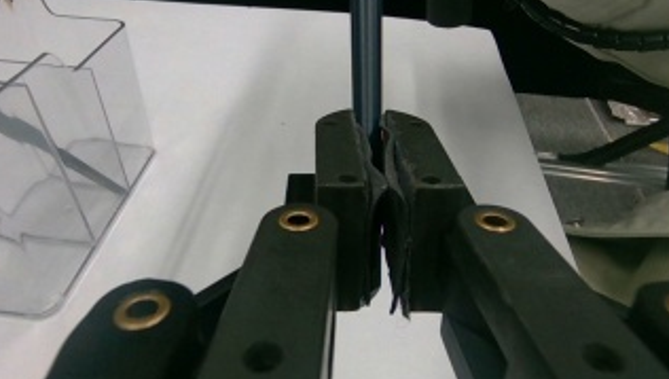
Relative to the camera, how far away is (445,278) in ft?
0.275

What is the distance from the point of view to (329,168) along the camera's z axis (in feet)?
0.300

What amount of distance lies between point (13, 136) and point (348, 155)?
144mm

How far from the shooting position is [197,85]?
362 mm

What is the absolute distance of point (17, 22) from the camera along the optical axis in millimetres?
240

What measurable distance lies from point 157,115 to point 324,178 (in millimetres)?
279

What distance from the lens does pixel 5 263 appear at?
18.7 cm

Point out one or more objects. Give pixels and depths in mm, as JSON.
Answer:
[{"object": "handle", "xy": [367, 22], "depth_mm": 105}]

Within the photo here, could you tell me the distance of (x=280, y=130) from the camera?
323mm

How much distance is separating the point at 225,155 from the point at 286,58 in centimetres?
14.1

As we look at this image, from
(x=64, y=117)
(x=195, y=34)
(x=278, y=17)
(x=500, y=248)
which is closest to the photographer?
(x=500, y=248)

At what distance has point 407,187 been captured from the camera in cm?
8.8

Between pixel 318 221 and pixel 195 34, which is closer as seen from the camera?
pixel 318 221

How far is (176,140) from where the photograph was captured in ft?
1.017

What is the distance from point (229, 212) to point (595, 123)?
5.523 ft

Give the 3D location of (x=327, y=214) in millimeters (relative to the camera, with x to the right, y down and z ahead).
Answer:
(-1, 4, 79)

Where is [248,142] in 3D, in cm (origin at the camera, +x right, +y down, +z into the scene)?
(-5.8, -3.2, 31.2)

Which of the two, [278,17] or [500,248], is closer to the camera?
[500,248]
